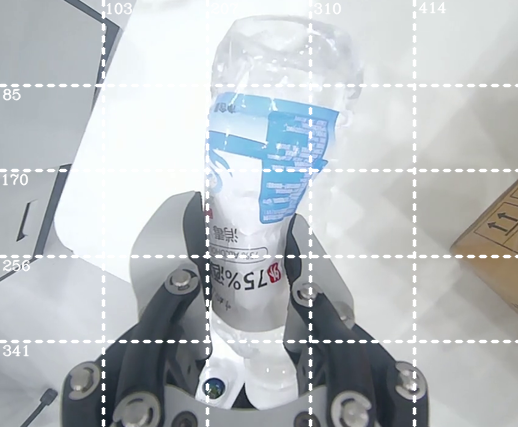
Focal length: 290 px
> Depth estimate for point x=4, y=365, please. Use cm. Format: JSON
{"answer_cm": 107.6}
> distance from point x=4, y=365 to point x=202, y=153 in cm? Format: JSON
{"answer_cm": 144.8}
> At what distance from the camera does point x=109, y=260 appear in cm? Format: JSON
{"answer_cm": 25.5}
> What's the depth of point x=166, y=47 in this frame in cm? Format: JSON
{"answer_cm": 21.1}
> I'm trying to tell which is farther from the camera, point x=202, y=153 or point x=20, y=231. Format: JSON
{"answer": "point x=20, y=231"}
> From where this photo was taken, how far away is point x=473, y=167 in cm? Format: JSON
{"answer_cm": 22.7}
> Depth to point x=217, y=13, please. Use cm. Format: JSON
{"answer_cm": 20.5}
